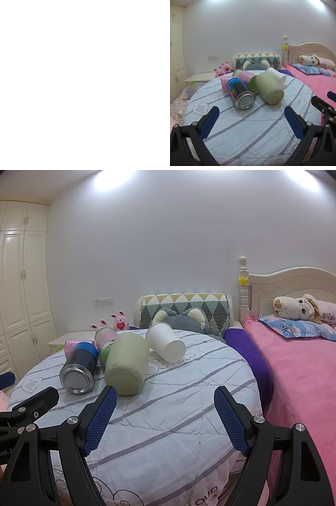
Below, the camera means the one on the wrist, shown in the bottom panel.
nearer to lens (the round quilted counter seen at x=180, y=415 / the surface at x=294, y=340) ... the round quilted counter seen at x=180, y=415
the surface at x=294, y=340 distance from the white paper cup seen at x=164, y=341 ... 83.4 cm
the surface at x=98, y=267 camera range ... 139.1 cm
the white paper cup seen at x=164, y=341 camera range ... 32.4 cm
